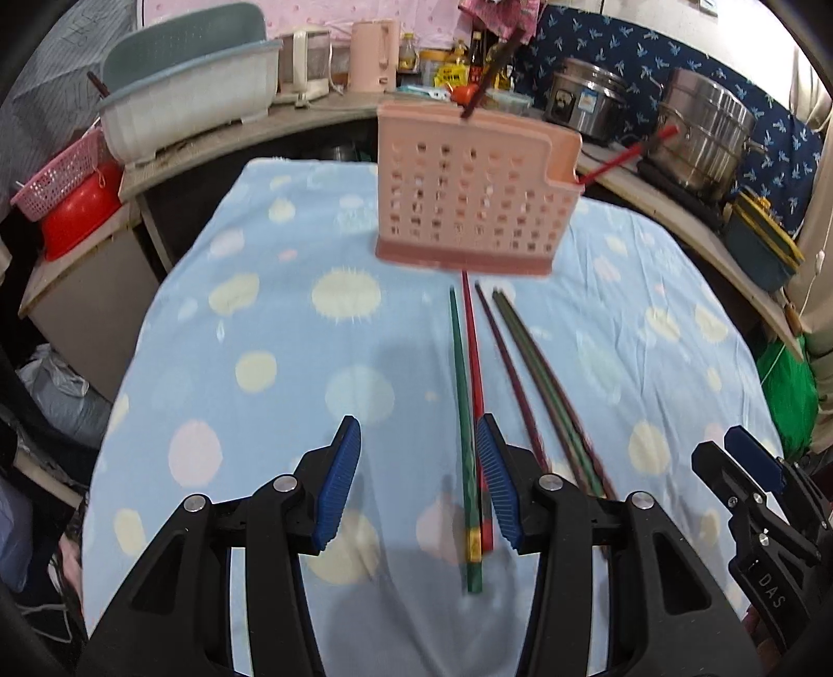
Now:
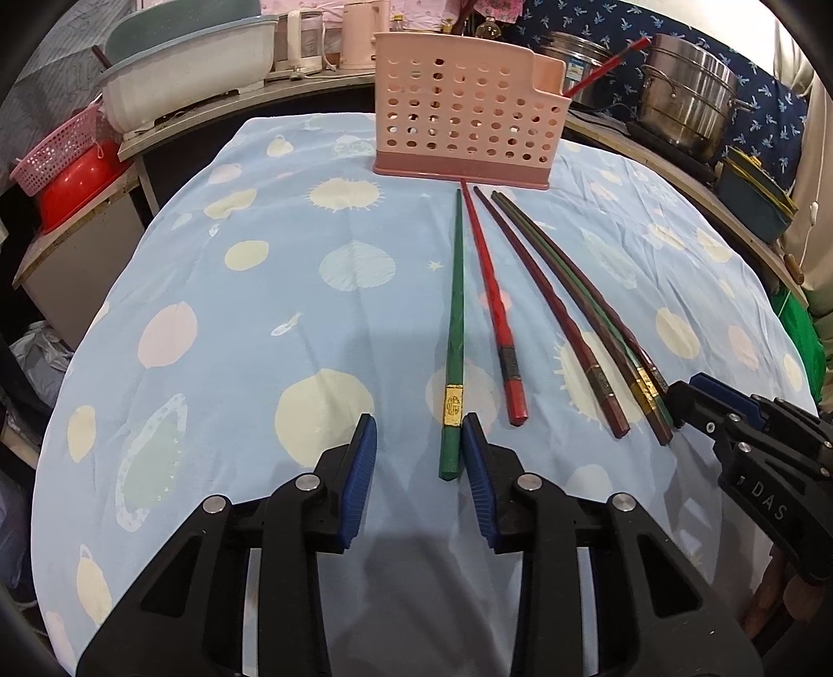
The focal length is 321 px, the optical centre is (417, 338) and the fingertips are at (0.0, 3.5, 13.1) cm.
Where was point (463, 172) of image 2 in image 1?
[466, 260]
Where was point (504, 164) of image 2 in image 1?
[508, 254]
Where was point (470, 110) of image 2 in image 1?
[477, 200]
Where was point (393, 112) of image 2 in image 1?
[397, 200]
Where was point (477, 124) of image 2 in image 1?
[483, 215]
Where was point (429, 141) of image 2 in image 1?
[432, 231]
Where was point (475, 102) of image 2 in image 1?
[482, 193]
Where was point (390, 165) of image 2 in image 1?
[392, 252]
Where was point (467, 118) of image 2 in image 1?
[473, 209]
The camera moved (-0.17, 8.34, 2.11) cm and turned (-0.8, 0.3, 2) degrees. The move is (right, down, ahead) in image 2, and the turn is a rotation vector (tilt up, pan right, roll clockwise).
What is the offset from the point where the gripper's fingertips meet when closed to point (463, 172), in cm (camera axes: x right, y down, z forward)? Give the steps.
In image 1: (466, 260)
Lens distortion: too large to triangulate
Depth ~ 28.2 cm
Right of the camera ~ 4.5 cm
Down from the camera ~ -16.2 cm
Offset = (right, down, depth) - fingertips = (4.5, -16.2, 28.2) - (0.0, 3.5, 13.1) = (4.5, -19.7, 15.1) cm
If I closed now, would that point be between the fingertips? no
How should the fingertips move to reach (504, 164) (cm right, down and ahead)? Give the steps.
In image 1: (508, 254)
Lens distortion: too large to triangulate
Depth ~ 27.5 cm
Right of the camera ~ 8.6 cm
Down from the camera ~ -17.1 cm
Offset = (right, down, depth) - fingertips = (8.6, -17.1, 27.5) - (0.0, 3.5, 13.1) = (8.6, -20.6, 14.4) cm
If I closed now, would that point be between the fingertips? no
